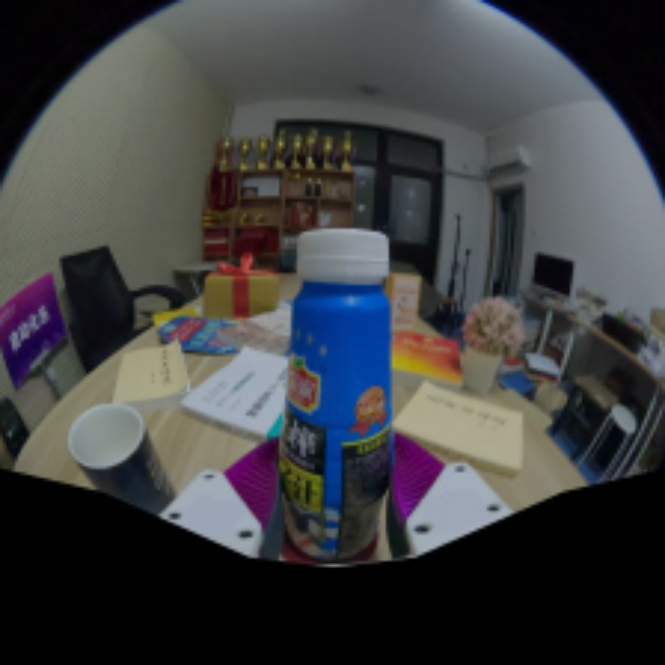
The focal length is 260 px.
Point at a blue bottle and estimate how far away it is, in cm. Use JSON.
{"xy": [336, 387], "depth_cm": 8.8}
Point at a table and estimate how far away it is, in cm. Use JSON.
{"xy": [423, 464], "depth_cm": 9.8}
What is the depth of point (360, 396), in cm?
8.9
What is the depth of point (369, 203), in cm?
303.9
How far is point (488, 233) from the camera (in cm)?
318.4
